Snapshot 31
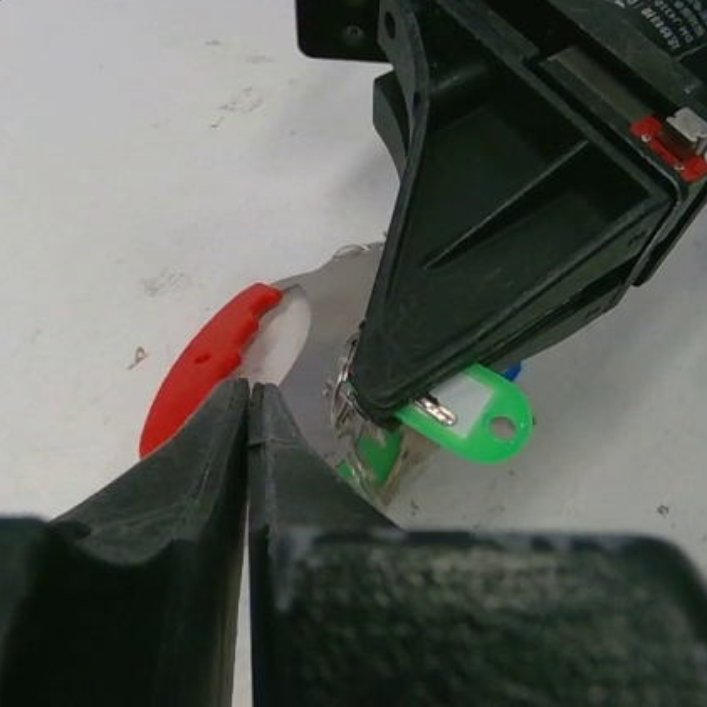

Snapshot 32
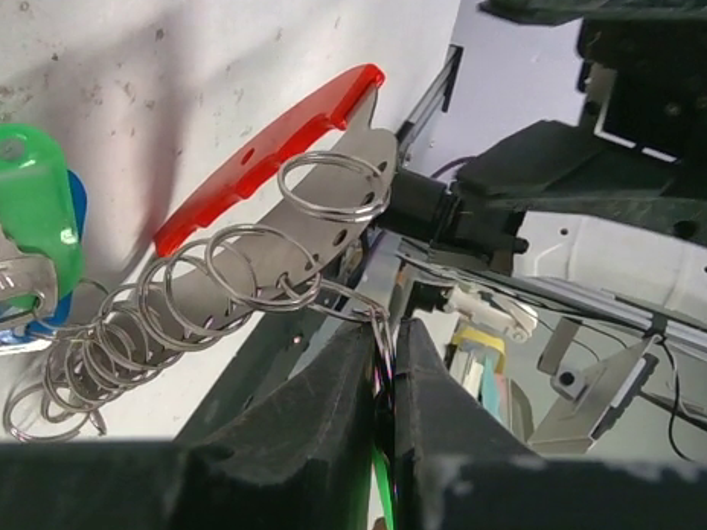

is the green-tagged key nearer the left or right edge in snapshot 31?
right
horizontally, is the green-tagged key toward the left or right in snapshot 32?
left
